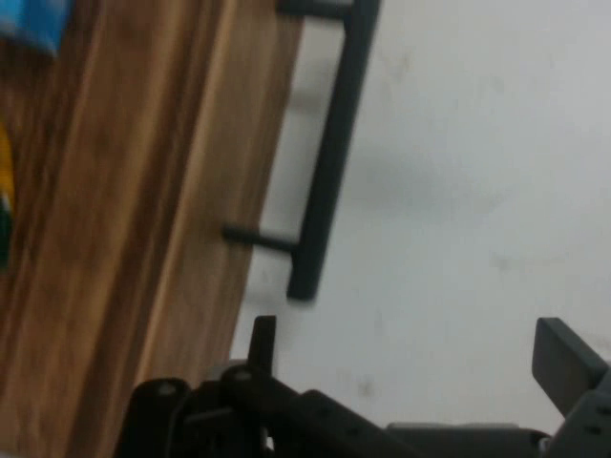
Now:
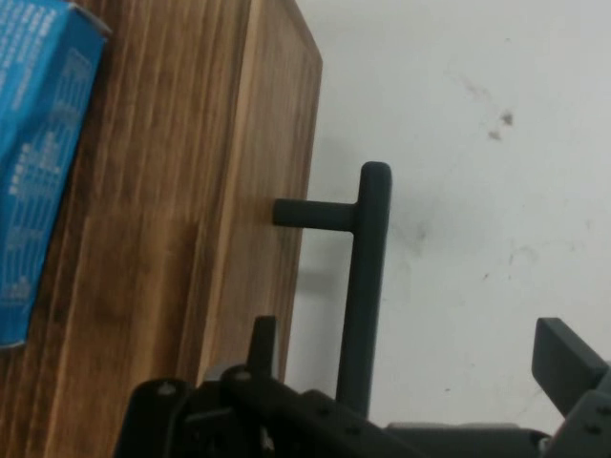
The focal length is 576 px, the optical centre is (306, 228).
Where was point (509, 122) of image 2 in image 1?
out of view
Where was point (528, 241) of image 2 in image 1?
[495, 79]
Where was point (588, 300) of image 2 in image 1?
[539, 131]
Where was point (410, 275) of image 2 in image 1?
[387, 103]
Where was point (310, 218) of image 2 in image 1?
[305, 14]
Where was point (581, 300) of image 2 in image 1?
[534, 131]
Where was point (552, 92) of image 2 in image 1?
out of view
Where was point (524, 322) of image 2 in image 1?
[481, 148]
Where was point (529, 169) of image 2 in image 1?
[504, 15]
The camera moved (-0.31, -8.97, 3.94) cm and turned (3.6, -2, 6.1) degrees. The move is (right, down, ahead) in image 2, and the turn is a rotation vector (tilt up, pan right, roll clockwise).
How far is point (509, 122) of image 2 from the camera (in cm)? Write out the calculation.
Same point in image 1: out of view, so can't triangulate
Depth by eye: about 33.5 cm
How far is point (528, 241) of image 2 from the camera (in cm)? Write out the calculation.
Same point in image 1: (495, 79)
Lens distortion: small
Without the rotation = (495, 79) rotated by (-3.6, 2, -6.1) degrees = (499, 95)
Disparity in y = 95 - 241 = -146 px
Pixels from centre = 95 - 228 = -133 px
Depth = (focal length * move down - pixels from centre * move ahead) / disparity = (576 * (-8.97) - (-133) * 3.94) / (-146) = (-5166.72 - (-524.02)) / (-146) = -4642.7 / (-146) = 31.8 cm
